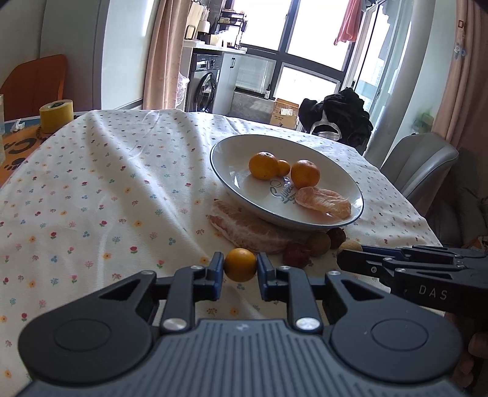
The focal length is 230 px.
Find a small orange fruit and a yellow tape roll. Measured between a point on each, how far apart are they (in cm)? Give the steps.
Small orange fruit: pixel (263, 164), depth ~ 29.4 cm
Yellow tape roll: pixel (56, 114), depth ~ 31.2 cm
Difference in the image plane ~ 41.5 cm
Depth difference = 31.2 - 29.4 = 1.8 cm
Distance = sqrt(difference in the image plane**2 + depth difference**2) = sqrt(41.5**2 + 1.8**2) = 41.5 cm
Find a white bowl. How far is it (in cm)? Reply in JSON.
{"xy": [268, 199], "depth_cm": 27.8}
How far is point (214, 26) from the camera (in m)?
2.137
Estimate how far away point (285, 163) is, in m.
0.315
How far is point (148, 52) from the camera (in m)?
0.901
